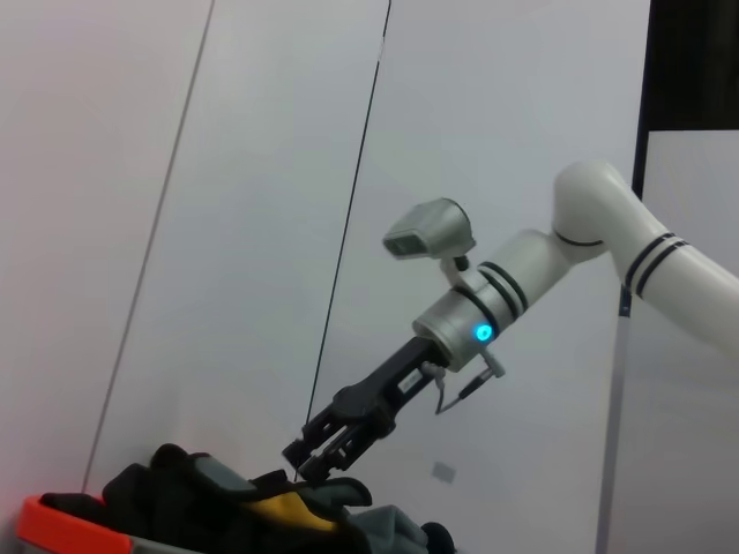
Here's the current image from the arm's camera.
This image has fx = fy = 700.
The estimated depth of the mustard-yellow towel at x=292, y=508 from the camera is 50 cm.
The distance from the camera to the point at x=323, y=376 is 98 cm.
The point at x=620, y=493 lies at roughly 140 cm from the camera.
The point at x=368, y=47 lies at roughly 106 cm from the camera.
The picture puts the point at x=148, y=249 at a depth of 64 cm.
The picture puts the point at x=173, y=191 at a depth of 66 cm.
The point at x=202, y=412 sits 73 cm from the camera.
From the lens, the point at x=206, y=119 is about 70 cm away.
